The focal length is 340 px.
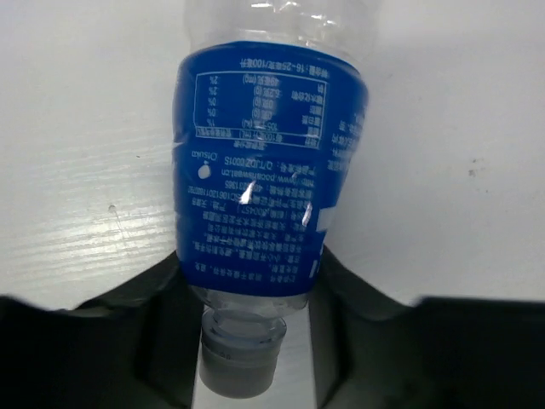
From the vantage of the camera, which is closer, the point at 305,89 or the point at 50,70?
the point at 305,89

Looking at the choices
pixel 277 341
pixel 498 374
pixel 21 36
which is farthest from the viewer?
pixel 21 36

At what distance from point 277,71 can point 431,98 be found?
106 millimetres

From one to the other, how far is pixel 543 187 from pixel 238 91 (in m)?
0.172

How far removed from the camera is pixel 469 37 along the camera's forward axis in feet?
0.511

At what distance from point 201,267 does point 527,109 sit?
0.175 metres

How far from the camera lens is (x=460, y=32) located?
15.5 cm

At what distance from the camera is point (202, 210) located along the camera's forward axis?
90mm

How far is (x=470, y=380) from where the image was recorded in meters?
0.033

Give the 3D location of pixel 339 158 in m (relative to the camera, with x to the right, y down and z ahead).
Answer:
(0.018, -0.014, 0.092)

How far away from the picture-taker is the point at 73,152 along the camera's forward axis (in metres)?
0.139

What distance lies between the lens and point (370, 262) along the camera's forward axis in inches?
6.35

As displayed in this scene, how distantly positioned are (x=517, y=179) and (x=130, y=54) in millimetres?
191

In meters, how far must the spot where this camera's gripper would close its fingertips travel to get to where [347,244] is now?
0.043

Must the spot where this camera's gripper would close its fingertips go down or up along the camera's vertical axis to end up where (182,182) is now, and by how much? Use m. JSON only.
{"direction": "up", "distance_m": 0.023}

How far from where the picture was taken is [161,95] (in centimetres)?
14.1

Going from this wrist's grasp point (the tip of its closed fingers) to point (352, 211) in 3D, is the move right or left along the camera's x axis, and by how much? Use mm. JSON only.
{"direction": "right", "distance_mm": 44}

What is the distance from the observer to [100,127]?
0.139 meters

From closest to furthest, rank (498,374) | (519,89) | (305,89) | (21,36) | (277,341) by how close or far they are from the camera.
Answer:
(498,374)
(305,89)
(277,341)
(21,36)
(519,89)

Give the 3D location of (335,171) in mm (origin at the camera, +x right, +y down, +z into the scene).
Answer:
(17, -10, 93)

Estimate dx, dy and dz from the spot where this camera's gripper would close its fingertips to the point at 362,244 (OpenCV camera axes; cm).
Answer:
(4.9, 0.1, 1.0)

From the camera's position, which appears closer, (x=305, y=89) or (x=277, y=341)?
(x=305, y=89)

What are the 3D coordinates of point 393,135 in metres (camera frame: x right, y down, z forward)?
(0.057, -0.034, 0.156)

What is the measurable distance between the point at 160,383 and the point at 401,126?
0.141m

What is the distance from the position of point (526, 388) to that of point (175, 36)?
0.154m

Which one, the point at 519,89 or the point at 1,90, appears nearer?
the point at 1,90

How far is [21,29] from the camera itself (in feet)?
0.431
